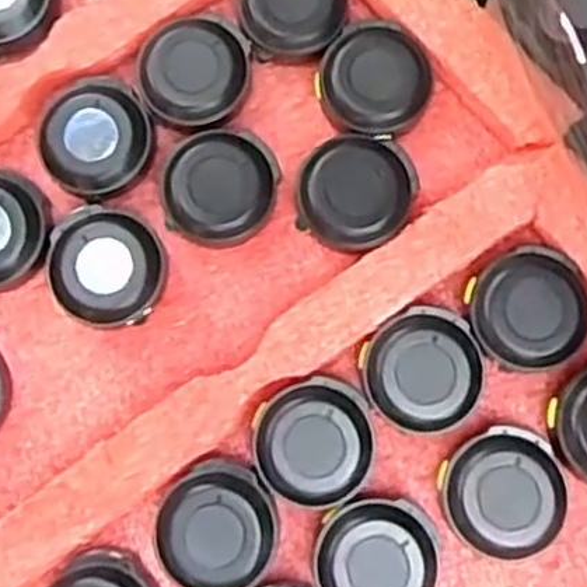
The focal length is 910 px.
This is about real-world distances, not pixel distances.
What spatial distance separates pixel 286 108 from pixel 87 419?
96mm

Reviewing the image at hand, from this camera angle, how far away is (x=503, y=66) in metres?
0.23

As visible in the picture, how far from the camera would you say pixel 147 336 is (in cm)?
23.5

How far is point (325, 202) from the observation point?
0.749 feet

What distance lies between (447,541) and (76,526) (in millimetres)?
90

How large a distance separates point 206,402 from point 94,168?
0.07 meters

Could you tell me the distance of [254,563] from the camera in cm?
22.1

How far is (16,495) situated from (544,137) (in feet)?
0.52

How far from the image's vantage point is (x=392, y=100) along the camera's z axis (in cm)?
22.8

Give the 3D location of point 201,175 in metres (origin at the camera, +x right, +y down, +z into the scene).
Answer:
(-0.023, -0.030, 0.226)

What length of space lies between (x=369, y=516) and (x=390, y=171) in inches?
3.25

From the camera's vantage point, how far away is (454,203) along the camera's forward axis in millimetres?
228

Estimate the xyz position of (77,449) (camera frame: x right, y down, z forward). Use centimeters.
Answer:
(-5.4, 3.8, 23.3)

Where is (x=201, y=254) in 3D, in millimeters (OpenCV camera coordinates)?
(-24, -11, 237)

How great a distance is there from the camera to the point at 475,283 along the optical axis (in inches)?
9.08

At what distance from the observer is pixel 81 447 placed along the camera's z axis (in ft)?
0.77

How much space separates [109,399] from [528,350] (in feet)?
0.34

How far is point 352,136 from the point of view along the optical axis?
22.9 centimetres
